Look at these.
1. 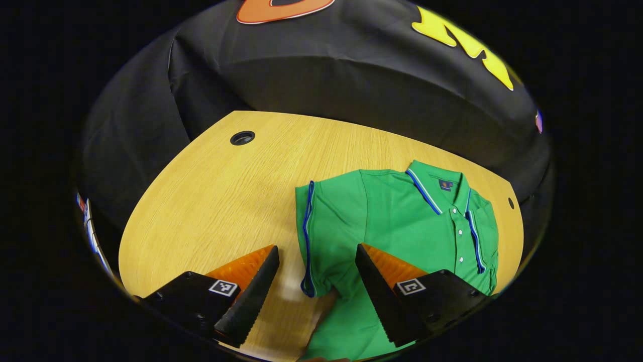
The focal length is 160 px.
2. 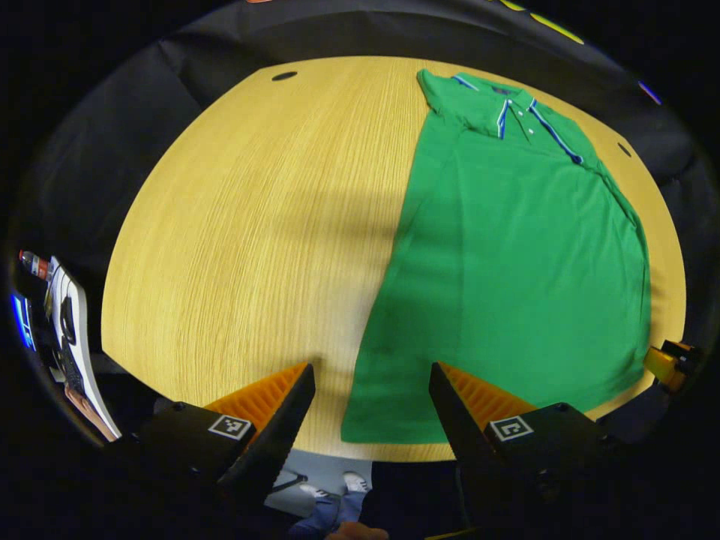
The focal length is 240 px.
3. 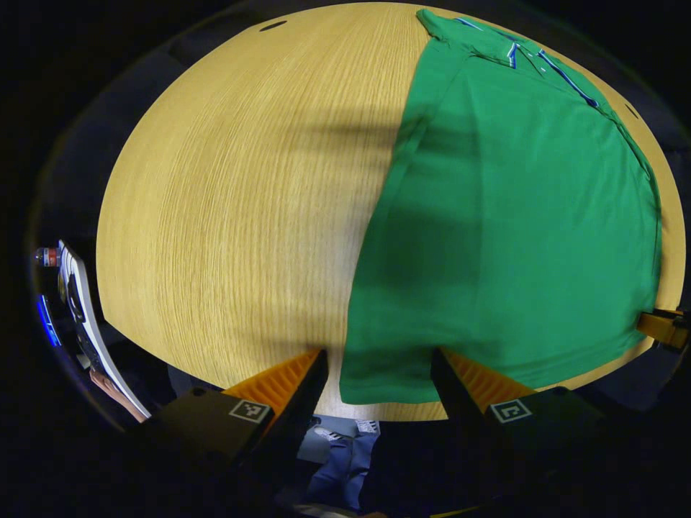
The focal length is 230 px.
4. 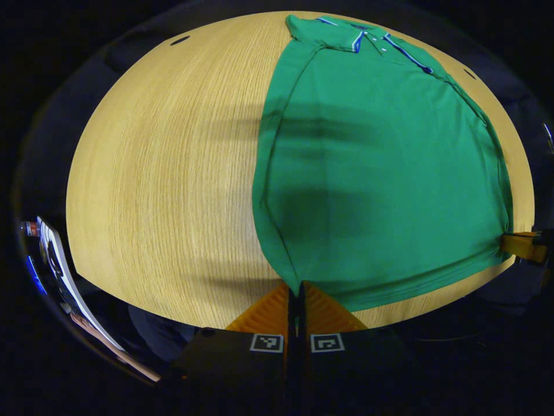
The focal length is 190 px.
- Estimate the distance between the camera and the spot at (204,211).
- Approx. 6.0 inches.
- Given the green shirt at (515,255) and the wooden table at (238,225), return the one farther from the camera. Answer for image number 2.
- The wooden table.
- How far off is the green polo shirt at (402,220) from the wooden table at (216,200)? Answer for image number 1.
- Approx. 10.9 inches.
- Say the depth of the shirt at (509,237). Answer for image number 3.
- Approx. 4.6 inches.
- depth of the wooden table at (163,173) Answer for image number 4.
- Approx. 6.3 inches.
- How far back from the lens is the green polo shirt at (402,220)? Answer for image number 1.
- Approx. 8.0 inches.
